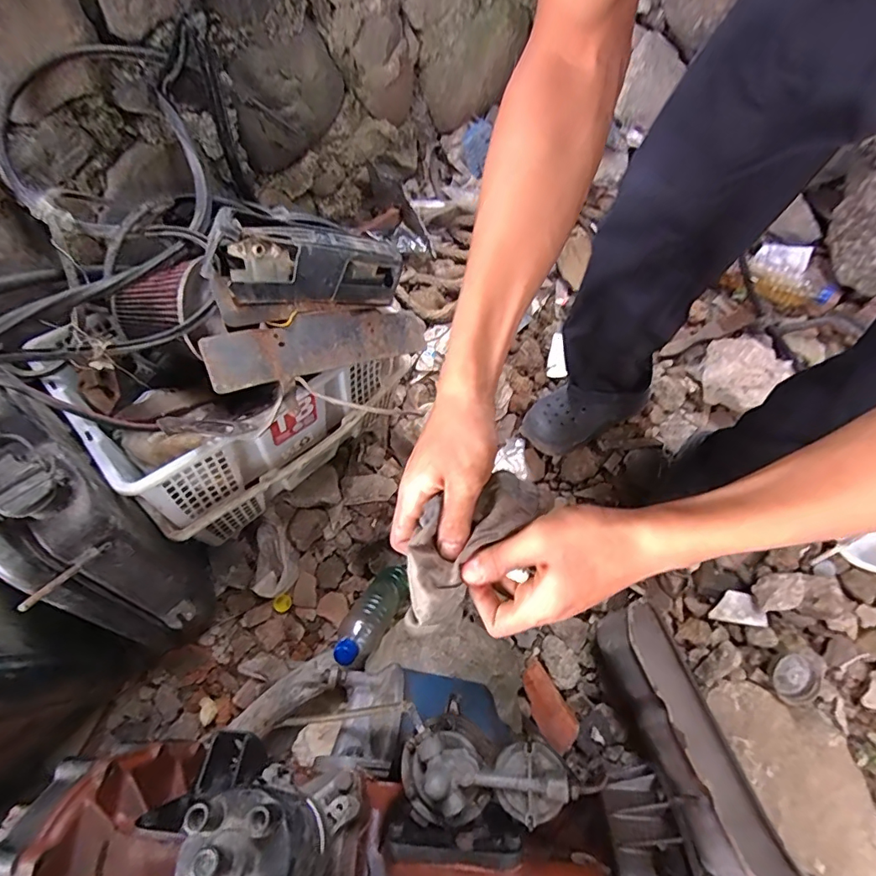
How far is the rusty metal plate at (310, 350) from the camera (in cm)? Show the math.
Edge pixels: (205, 368), (421, 321)
Physical span ≈ 31.9 cm
Apparent span = √((421 - 205)² + (368 - 321)²) = 221 px
Focal length ≈ 480 px
Depth = focal length × physical span / apparent span = 480 × 31.9 / 221 = 69.3 cm
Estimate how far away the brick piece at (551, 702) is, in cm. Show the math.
Edge pixels: (523, 670), (572, 746)
Physical span ≈ 14.7 cm
Apparent span = √((572 - 523)² + (746 - 670)²) = 90 px
Depth = focal length × physical span / apparent span = 480 × 14.7 / 90 = 78.4 cm
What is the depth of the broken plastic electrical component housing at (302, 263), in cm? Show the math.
Edge pixels: (226, 263), (403, 265)
Physical span ≈ 24.4 cm
Apparent span = √((403 - 226)² + (265 - 263)²) = 177 px
Depth = focal length × physical span / apparent span = 480 × 24.4 / 177 = 66.2 cm
